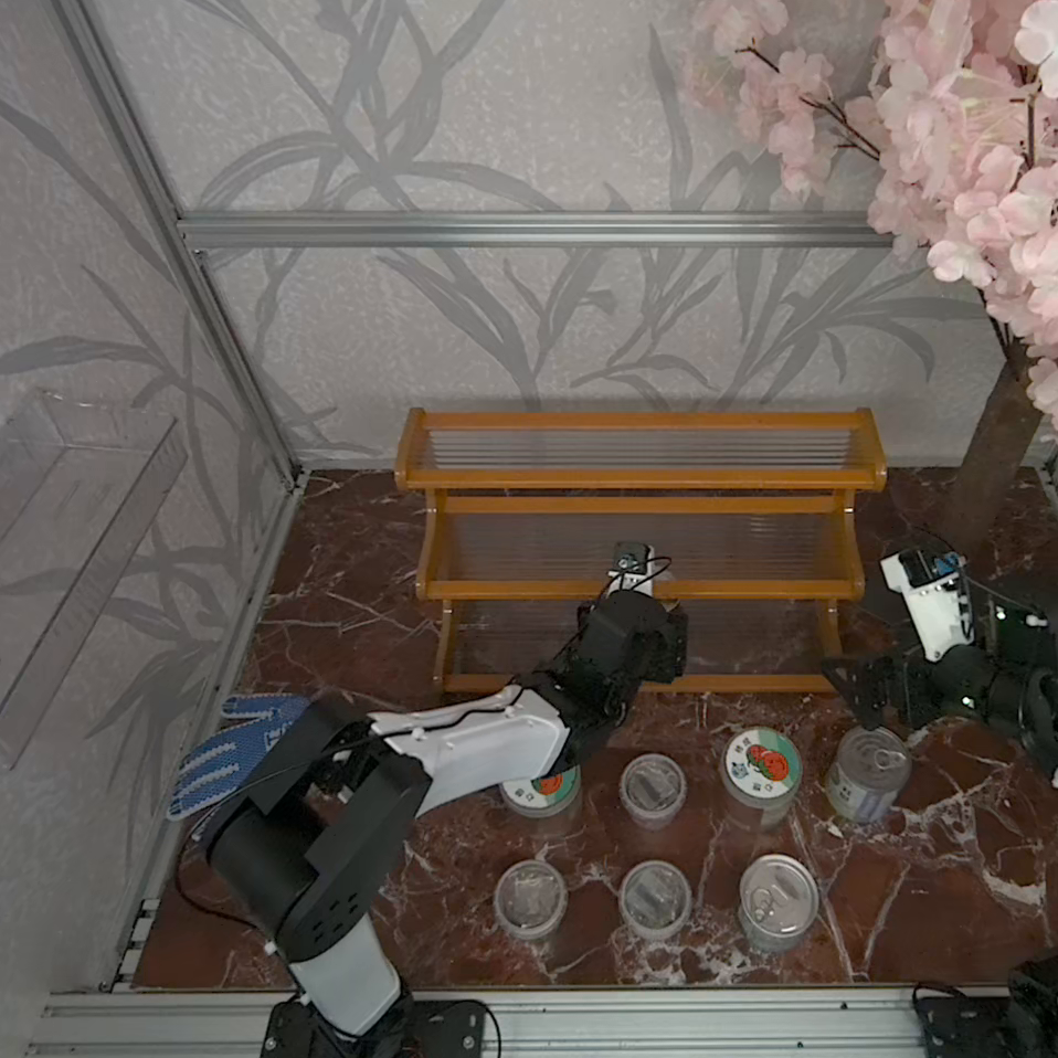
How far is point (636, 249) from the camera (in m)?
1.010
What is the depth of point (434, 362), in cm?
113.2
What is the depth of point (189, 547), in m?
1.024
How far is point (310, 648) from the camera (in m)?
1.038
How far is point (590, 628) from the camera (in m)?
0.699
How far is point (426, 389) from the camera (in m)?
1.172
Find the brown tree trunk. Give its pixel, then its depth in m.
(979, 498), 0.915 m
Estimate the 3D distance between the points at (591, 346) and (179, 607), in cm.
62.3
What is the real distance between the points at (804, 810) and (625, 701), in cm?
29.9
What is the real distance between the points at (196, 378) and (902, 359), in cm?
94.0
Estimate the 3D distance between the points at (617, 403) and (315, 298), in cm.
42.8
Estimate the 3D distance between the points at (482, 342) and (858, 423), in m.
0.527
